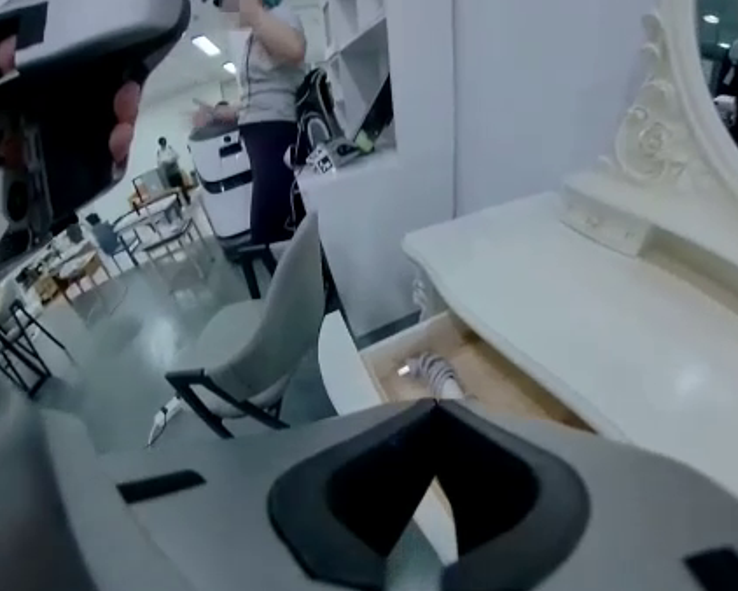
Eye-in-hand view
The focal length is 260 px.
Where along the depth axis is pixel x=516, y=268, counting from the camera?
35.2 centimeters.

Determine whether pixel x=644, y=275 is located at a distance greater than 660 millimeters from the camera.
No.

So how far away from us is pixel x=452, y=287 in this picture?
35.6 centimeters.

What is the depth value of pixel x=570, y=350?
23.2 centimeters.

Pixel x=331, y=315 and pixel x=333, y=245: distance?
67.4 centimeters.

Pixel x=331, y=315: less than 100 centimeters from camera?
Yes.

